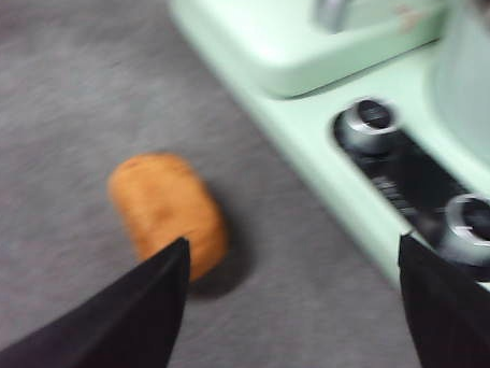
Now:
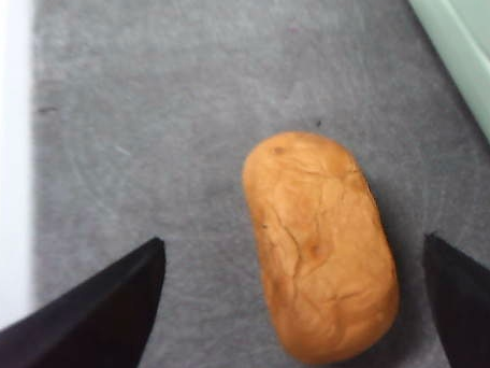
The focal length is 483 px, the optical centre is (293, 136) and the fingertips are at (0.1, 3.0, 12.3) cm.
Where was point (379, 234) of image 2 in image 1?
[205, 197]
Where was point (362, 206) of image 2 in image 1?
[190, 183]
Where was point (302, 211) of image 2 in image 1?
[151, 193]
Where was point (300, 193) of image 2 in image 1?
[148, 184]
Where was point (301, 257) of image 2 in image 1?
[155, 219]
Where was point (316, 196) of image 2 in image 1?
[159, 183]
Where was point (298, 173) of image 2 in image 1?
[145, 174]
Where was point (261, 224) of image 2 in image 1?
[125, 209]
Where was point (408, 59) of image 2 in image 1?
[216, 102]
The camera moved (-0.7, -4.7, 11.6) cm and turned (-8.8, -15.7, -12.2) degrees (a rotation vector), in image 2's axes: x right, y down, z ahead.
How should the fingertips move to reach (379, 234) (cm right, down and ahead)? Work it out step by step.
In image 1: (205, 197)
Lens distortion: small
Corrected for the turn = (205, 197) rotated by (8.8, 15.7, 12.2) degrees = (335, 117)
Shift in y = 117 − 234 = -117 px
Pixels from centre = 117 − 136 = -19 px
Depth = (focal length × move down − pixels from centre × move ahead) ÷ shift = (483 × (-4.7) − (-19) × 11.6) ÷ (-117) = (-2270.1 − (-220.4)) ÷ (-117) = -2049.7 ÷ (-117) = 17.5 cm
Right of the camera = (x − centre x) × depth ÷ focal length = (379 − 293) × 17.5 ÷ 483 = 3.1 cm
Down from the camera = (y − centre y) × depth ÷ focal length = (234 − 136) × 17.5 ÷ 483 = 3.6 cm
From the fingertips = (right, down, depth) − fingertips = (3.1, 3.6, 17.5) − (0.1, 3.0, 12.3) = (3.0, 0.6, 5.2) cm
Would closing now pinch that exact spot? no
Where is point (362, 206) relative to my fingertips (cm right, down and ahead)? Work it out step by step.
In image 1: (190, 183)
Lens distortion: small
Corrected for the turn = (190, 183) rotated by (8.8, 15.7, 12.2) degrees = (324, 100)
Shift in y = 100 − 206 = -106 px
Pixels from centre = 100 − 136 = -36 px
Depth = (focal length × move down − pixels from centre × move ahead) ÷ shift = (483 × (-4.7) − (-36) × 11.6) ÷ (-106) = (-2270.1 − (-417.6)) ÷ (-106) = -1852.5 ÷ (-106) = 17.5 cm
Right of the camera = (x − centre x) × depth ÷ focal length = (362 − 293) × 17.5 ÷ 483 = 2.5 cm
Down from the camera = (y − centre y) × depth ÷ focal length = (206 − 136) × 17.5 ÷ 483 = 2.5 cm
From the fingertips = (right, down, depth) − fingertips = (2.5, 2.5, 17.5) − (0.1, 3.0, 12.3) = (2.4, -0.5, 5.2) cm
Would closing now pinch that exact spot? no
